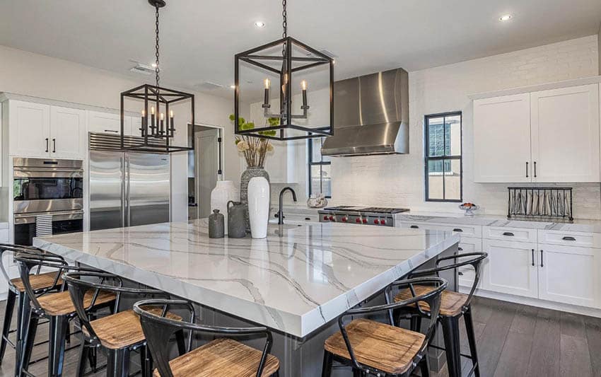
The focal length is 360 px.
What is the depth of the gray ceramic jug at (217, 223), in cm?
239.8
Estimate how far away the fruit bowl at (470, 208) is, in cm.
429.7
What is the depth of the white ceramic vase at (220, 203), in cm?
261.1
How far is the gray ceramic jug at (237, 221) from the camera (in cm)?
241.0
